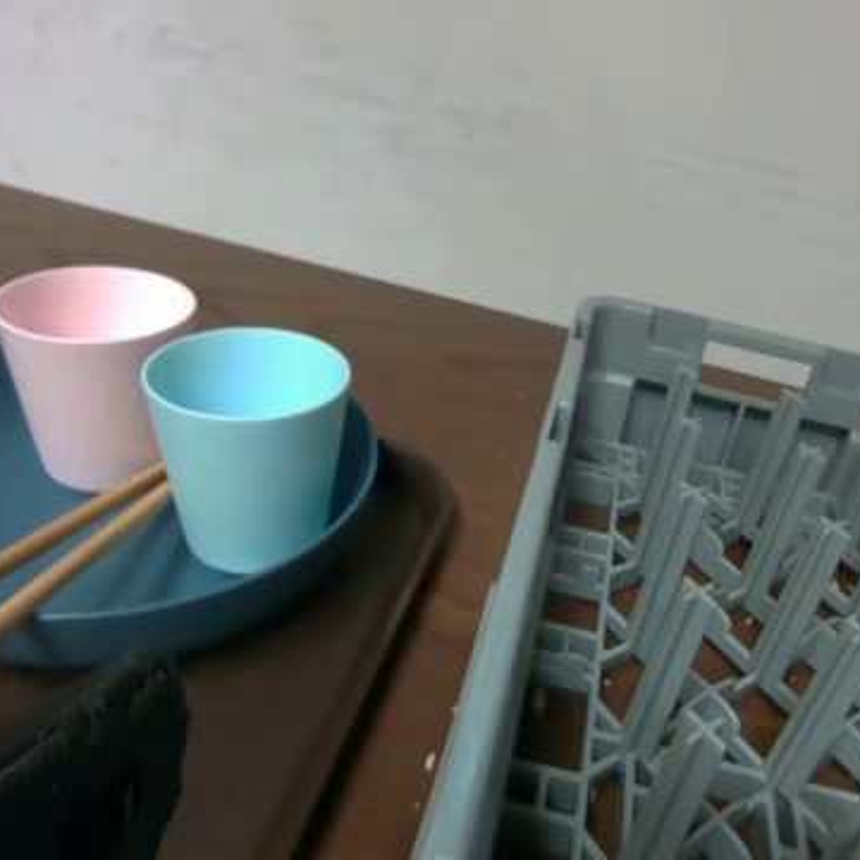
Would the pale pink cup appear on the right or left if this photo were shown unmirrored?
left
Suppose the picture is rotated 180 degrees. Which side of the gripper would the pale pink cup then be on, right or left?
right
